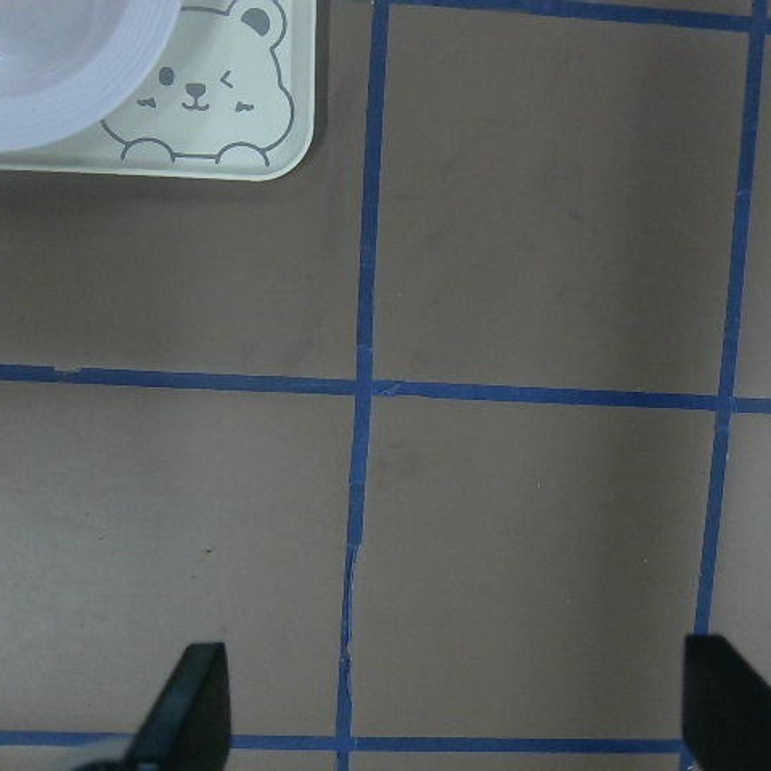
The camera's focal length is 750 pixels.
EE-frame delta to the tray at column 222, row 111 - 116 millimetres to the left; 189 millimetres up; 309 millimetres forward
